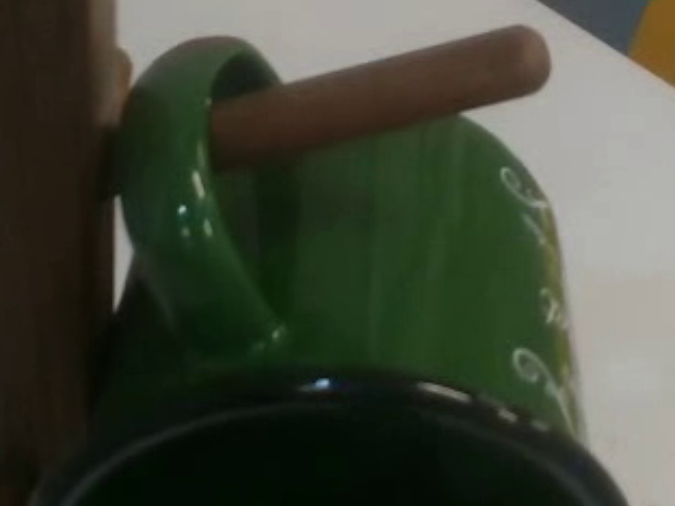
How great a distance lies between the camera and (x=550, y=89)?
61.9 cm

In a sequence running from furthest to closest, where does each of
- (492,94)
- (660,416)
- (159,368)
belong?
(660,416) → (159,368) → (492,94)

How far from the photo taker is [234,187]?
0.199 m

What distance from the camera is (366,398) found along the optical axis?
17.1 cm

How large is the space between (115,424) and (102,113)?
4.2 centimetres

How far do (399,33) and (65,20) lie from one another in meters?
0.482

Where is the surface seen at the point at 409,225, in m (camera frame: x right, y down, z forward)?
(0.011, -0.004, 0.199)

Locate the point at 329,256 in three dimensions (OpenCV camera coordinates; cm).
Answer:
(-0.1, 0.0, 19.2)

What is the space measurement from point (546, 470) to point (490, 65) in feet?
0.183

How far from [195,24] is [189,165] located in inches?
17.60

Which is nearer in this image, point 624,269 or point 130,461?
point 130,461

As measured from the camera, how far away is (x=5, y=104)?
0.164 metres

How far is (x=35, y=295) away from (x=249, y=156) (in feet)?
0.127

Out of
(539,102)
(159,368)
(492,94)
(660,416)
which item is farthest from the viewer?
(539,102)

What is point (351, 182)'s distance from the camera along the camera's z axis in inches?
8.00

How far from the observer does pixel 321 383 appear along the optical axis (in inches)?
6.71

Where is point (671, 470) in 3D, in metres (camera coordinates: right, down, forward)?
(0.127, 0.083, 0.488)

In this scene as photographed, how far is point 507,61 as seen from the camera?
0.544ft

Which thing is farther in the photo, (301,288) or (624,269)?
(624,269)

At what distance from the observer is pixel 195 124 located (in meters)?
0.175

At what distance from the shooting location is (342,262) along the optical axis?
0.626ft

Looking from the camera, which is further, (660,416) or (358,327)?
(660,416)
